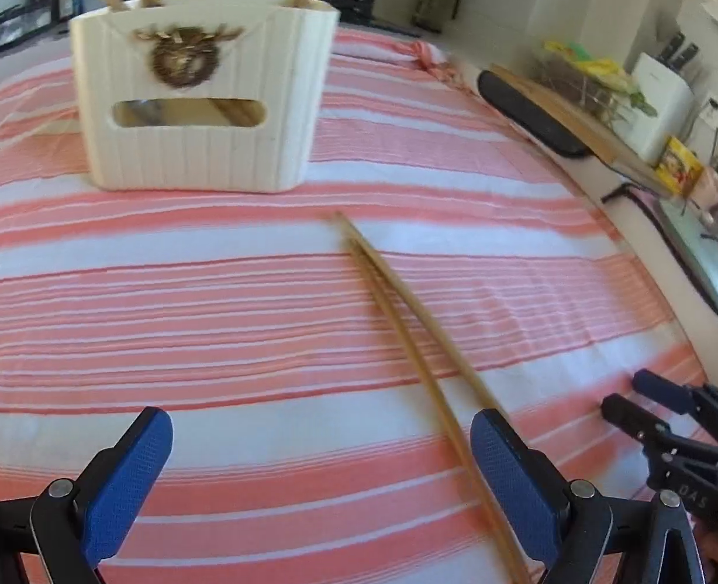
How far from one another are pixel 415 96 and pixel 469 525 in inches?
19.43

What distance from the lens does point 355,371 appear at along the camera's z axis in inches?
6.24

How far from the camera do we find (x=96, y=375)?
12.2 cm

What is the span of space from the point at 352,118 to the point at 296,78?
0.177 meters

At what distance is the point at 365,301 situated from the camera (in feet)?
0.610

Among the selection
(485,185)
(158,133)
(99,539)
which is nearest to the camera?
(99,539)

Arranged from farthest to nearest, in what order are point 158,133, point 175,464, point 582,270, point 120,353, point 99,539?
point 582,270 → point 158,133 → point 120,353 → point 175,464 → point 99,539

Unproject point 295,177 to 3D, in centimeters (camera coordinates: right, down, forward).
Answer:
(-4.1, -7.7, 22.9)

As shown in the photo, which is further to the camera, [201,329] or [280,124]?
[280,124]

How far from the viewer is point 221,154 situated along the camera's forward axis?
19.8 cm

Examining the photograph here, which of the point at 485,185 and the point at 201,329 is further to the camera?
the point at 485,185

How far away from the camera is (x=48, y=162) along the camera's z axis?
0.199 m

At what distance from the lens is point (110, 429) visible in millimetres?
111

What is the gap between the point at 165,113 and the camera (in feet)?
0.555

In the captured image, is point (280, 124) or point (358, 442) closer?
point (358, 442)

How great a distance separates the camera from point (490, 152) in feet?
1.218

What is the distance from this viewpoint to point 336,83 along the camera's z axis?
1.338ft

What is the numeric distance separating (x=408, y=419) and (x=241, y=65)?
0.194 m

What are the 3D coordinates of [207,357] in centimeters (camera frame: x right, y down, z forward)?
(-6.5, 2.8, 14.4)

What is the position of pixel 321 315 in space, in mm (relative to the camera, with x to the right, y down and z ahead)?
(-18, 11, 174)

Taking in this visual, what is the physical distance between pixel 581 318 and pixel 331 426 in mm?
203

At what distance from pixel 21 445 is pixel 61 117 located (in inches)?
13.19

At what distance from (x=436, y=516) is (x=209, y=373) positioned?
4.42 inches
